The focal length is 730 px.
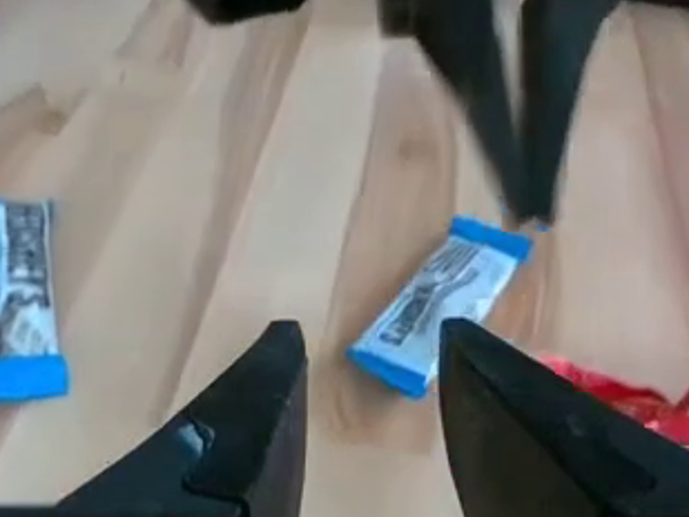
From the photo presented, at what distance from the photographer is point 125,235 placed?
0.919 feet

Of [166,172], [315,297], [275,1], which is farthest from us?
[166,172]

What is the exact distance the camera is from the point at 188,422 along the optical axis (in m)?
0.070

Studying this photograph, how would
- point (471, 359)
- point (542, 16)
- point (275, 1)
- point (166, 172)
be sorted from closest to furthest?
1. point (471, 359)
2. point (542, 16)
3. point (275, 1)
4. point (166, 172)

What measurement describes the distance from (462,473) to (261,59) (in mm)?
309

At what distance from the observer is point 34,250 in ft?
0.830

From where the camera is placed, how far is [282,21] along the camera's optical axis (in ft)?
1.297

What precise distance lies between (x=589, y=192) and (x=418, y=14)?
0.539ft

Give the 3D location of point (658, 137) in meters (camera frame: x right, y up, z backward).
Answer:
(0.154, 0.060, -0.358)

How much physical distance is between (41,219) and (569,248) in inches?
8.23

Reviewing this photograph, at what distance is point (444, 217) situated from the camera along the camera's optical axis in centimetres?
30.6

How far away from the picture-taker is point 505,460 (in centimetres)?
8.1

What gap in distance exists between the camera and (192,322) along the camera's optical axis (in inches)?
10.13

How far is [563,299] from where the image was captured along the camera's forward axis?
282 mm

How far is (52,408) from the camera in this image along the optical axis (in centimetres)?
22.8

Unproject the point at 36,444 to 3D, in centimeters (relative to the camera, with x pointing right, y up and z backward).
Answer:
(-9.5, -5.7, -22.0)

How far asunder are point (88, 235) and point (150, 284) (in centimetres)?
3.6

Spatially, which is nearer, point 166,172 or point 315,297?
point 315,297

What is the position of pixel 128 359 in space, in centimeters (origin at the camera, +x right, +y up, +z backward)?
(-7.3, -3.4, -24.4)

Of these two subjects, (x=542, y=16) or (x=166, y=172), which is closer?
(x=542, y=16)

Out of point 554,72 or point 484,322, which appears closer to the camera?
point 554,72

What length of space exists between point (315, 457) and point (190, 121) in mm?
173

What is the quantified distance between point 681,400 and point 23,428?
0.220 metres
